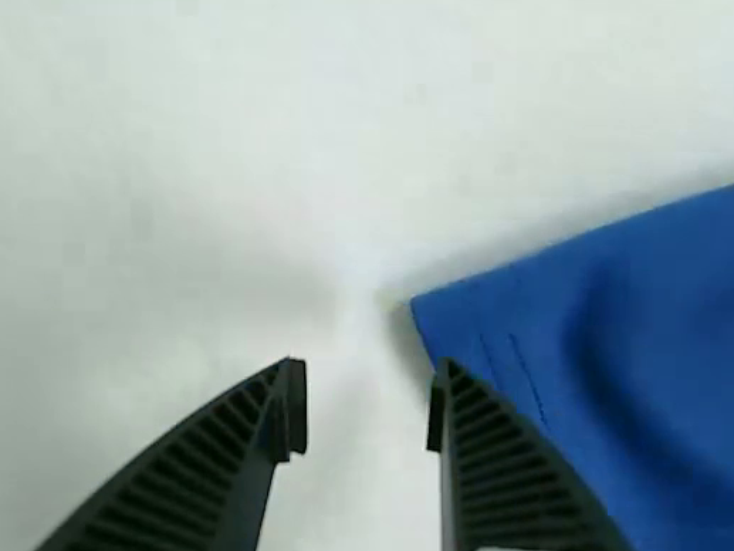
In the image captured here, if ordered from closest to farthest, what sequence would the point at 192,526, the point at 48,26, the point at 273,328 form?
1. the point at 192,526
2. the point at 48,26
3. the point at 273,328

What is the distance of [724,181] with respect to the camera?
144 millimetres

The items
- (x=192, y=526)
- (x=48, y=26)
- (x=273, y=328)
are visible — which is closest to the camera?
(x=192, y=526)

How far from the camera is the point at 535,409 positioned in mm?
158

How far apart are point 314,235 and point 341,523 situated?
8.0 cm

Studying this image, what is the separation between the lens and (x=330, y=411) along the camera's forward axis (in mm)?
160

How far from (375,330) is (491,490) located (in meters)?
0.064

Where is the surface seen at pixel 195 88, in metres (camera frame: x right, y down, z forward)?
(-0.036, -0.039, 0.134)

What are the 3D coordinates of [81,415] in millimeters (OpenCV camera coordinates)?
(-72, 35, 158)

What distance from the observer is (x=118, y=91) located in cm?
13.3

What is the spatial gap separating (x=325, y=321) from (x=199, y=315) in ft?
0.099

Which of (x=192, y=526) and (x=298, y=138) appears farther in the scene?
(x=298, y=138)

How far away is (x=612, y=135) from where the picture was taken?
0.140m

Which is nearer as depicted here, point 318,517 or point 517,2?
point 517,2

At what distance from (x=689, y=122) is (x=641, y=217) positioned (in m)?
0.022

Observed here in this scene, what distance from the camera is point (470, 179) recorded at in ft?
0.465

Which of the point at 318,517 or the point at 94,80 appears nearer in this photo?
the point at 94,80

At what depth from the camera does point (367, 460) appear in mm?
165

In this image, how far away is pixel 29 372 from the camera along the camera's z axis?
15.4 centimetres

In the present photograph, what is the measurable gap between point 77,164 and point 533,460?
11.0cm

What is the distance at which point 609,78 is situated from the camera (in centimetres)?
13.6

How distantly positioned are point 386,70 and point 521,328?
6.6 cm

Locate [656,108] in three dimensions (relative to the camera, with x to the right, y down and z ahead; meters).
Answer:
(0.060, -0.035, 0.138)
